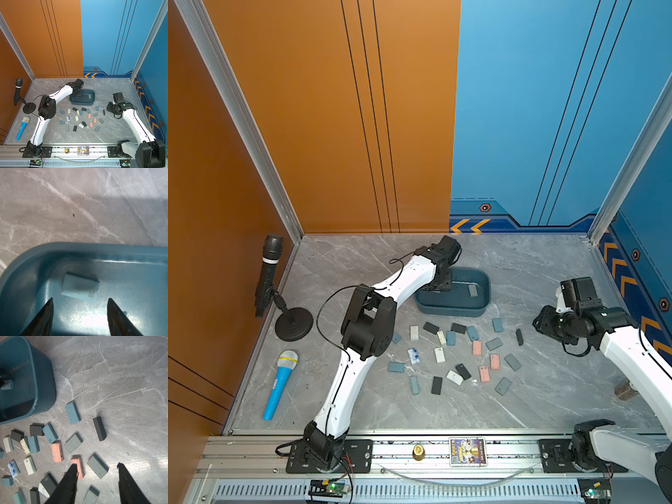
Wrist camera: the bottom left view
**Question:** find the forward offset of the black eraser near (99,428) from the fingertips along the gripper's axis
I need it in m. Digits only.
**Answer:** 0.103

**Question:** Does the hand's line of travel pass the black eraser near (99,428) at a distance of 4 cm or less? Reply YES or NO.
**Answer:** YES

